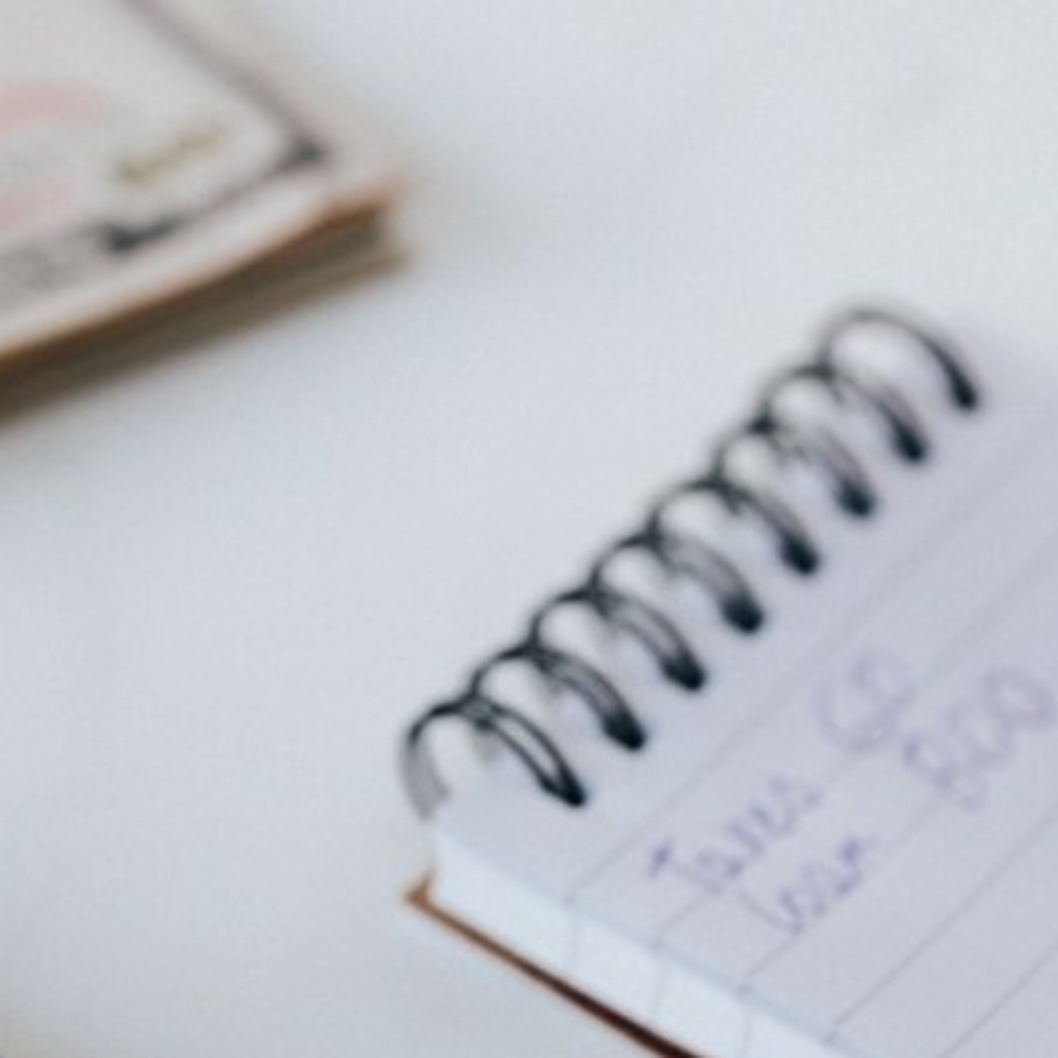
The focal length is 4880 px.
How far is the metal spiral binding from where the picture was taken (cm)?
Answer: 37.5 centimetres
At what distance from the camera does the spot at column 401, row 343 appear (cm)?
Answer: 41.6 centimetres
Estimate how far from the lens the spot at column 756, row 493 is. (Unit: cm)
Answer: 37.8 centimetres
Find the depth of the spot at column 806, row 924. (Unit: cm)
Answer: 35.0 centimetres
Please report the distance between the lens and the spot at column 834, row 831. (Unit: cm)
Answer: 35.7 centimetres
